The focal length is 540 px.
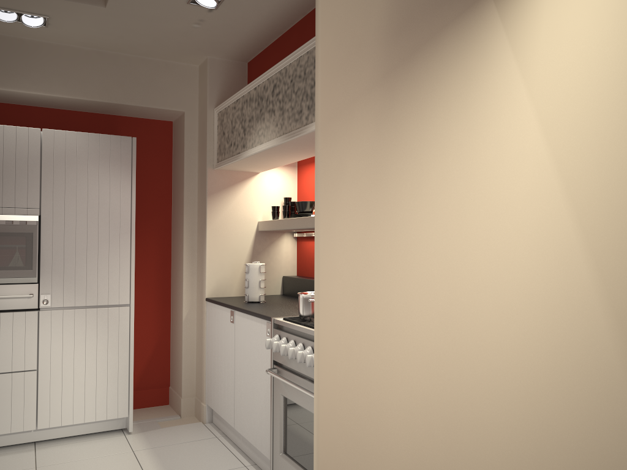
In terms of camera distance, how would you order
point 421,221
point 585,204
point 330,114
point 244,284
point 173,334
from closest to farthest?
1. point 585,204
2. point 421,221
3. point 330,114
4. point 244,284
5. point 173,334

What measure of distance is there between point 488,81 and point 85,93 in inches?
181

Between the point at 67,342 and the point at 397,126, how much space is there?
416cm

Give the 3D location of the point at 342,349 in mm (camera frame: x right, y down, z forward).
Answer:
(17, 69, 319)

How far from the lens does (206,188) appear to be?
447 centimetres

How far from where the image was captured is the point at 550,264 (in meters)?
0.19

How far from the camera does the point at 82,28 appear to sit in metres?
3.92

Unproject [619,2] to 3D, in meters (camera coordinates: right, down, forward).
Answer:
(0.10, -0.07, 0.17)

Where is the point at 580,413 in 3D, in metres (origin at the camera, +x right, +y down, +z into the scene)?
(0.09, 0.06, 0.18)

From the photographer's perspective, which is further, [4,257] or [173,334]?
[173,334]

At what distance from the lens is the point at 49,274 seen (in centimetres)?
387

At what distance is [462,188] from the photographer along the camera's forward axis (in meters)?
0.23

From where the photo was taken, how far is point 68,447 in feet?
12.6

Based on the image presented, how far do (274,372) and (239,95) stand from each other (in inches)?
80.2

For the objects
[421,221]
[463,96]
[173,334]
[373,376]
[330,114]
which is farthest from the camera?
[173,334]

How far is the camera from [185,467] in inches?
139

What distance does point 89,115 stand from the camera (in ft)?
15.4

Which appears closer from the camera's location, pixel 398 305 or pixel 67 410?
pixel 398 305

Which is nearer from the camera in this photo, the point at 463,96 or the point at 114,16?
the point at 463,96

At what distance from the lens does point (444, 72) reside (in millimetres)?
244

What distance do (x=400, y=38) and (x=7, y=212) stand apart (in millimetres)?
4105

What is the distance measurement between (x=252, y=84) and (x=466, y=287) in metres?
3.70

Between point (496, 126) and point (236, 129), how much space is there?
13.0 ft
